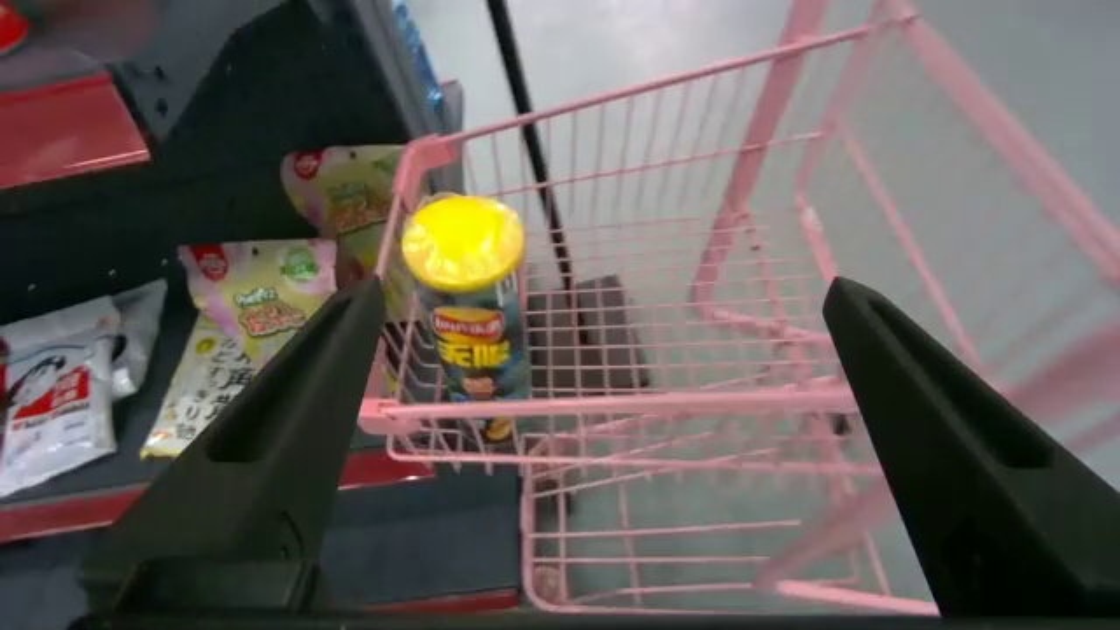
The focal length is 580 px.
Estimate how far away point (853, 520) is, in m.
0.412
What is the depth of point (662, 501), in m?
0.977
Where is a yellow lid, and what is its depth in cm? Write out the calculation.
Location: (464, 233)
Edges: (401, 244), (524, 244)
Span in the image = 524 - 401 = 123 px
Real span ~ 6.8 cm
Depth = focal length * real span / span in the image = 580 * 6.8 / 123 = 32.1 cm
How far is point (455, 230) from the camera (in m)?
0.321
